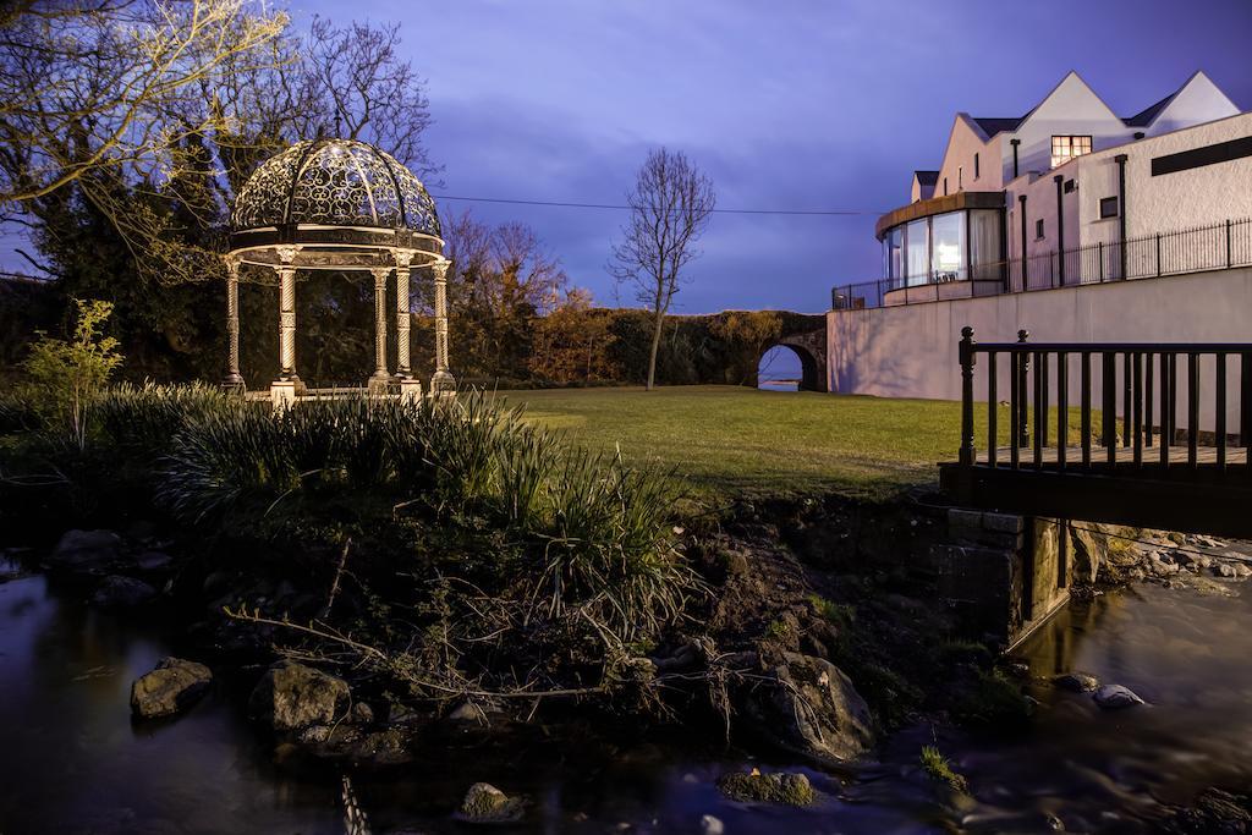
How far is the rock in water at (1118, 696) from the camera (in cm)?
610.2
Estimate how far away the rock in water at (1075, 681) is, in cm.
630.1
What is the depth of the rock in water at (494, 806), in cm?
467.2
